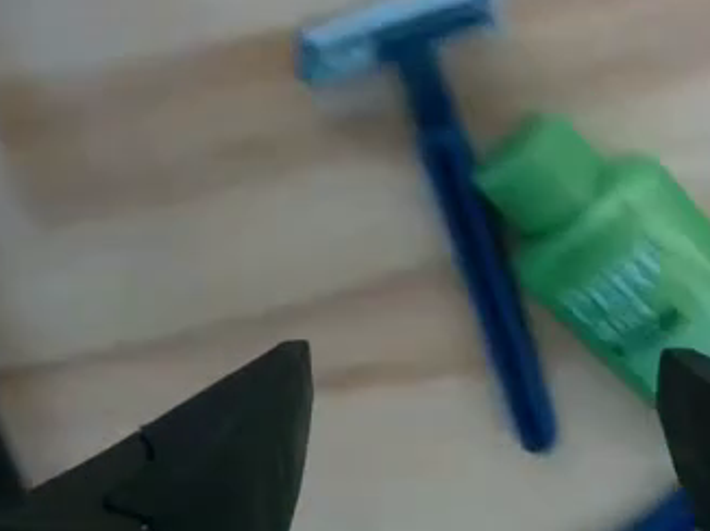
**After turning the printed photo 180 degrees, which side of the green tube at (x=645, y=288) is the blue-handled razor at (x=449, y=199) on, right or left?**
Right

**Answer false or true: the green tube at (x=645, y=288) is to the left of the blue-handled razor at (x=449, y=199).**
False

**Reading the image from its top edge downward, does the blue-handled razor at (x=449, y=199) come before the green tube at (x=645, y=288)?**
Yes

